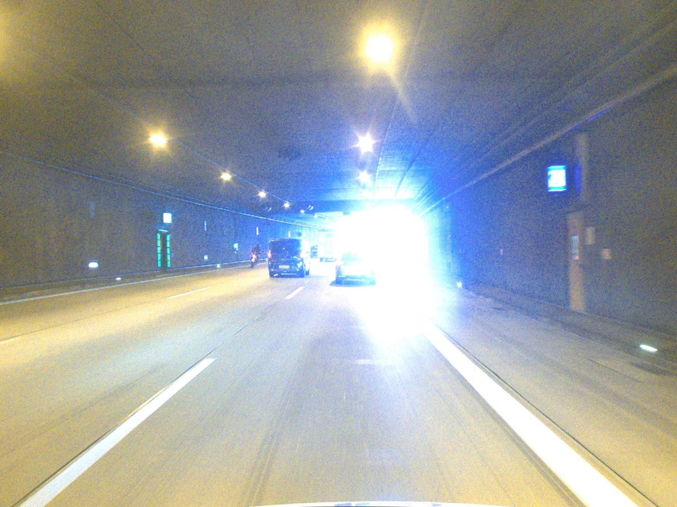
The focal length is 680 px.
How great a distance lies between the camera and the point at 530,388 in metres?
7.56

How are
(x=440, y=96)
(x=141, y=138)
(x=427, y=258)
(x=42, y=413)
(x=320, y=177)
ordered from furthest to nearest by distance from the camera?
(x=427, y=258) > (x=320, y=177) > (x=141, y=138) > (x=440, y=96) > (x=42, y=413)

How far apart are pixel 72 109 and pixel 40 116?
127 cm

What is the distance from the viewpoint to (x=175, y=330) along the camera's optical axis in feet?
42.3

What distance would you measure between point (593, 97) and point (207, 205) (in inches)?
1494

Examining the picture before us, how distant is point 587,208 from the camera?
1504 centimetres

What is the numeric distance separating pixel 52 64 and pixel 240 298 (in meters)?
9.45

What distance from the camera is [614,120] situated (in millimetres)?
13392

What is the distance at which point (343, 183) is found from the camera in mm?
39851

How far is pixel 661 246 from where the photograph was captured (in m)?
11.5

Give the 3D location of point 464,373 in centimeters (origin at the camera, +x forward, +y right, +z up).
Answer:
(847, 157, -143)

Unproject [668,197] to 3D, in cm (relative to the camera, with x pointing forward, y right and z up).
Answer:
(1123, 548, 89)

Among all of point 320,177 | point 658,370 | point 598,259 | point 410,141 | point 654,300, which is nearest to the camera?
point 658,370

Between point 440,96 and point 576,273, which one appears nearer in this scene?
point 576,273

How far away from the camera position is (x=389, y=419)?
6331mm

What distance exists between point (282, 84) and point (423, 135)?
30.2ft

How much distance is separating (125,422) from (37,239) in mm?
19741

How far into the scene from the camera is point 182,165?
2925 cm

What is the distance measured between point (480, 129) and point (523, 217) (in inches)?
132

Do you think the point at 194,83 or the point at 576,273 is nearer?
the point at 194,83

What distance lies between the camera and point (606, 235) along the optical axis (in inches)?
551

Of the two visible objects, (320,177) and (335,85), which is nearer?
(335,85)

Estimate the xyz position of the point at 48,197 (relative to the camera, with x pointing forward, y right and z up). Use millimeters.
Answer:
(24769, -10422, 1911)
